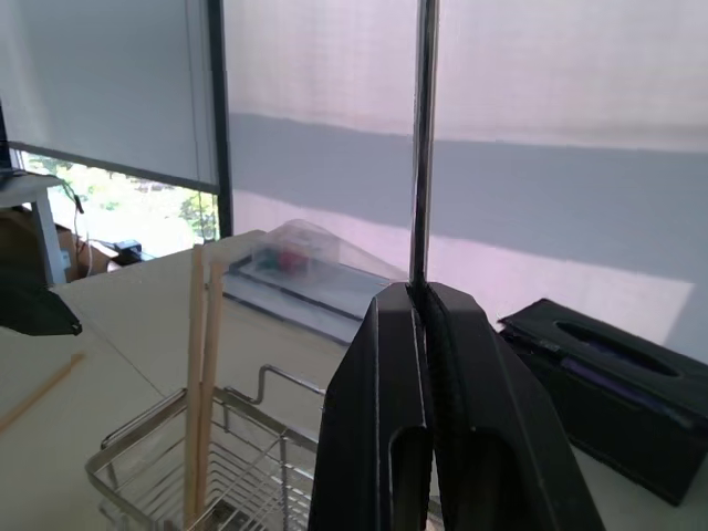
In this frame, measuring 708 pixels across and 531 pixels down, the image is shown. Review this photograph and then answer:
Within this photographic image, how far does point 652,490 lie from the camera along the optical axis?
1.282 ft

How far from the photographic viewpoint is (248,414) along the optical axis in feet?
0.89

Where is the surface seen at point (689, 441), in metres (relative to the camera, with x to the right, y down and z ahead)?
(0.302, 0.156, 0.382)

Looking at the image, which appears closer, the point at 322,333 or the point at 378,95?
the point at 322,333

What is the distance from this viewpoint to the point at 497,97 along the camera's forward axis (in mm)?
693

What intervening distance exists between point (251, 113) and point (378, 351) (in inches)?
40.58

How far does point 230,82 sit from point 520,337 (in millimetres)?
880

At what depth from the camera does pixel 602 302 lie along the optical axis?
69.4cm

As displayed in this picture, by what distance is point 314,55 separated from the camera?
86.6 cm

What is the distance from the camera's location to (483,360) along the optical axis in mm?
67

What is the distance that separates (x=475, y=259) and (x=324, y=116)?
0.42 m

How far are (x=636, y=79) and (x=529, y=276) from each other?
32.7cm

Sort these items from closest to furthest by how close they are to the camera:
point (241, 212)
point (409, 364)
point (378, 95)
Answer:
point (409, 364) < point (378, 95) < point (241, 212)

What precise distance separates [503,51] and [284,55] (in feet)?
1.49

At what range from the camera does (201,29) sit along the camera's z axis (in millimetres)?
1015

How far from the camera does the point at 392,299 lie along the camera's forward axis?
0.282 ft

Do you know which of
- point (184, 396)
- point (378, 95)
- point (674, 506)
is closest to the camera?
point (184, 396)

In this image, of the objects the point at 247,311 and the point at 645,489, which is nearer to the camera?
the point at 645,489

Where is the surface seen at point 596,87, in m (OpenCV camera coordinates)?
(0.356, -0.256, 0.618)

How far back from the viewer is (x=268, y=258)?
0.75 meters

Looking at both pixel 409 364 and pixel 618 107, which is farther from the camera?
pixel 618 107

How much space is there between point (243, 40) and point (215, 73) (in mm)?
120

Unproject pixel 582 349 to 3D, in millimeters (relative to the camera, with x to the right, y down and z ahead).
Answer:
(237, 84, 438)
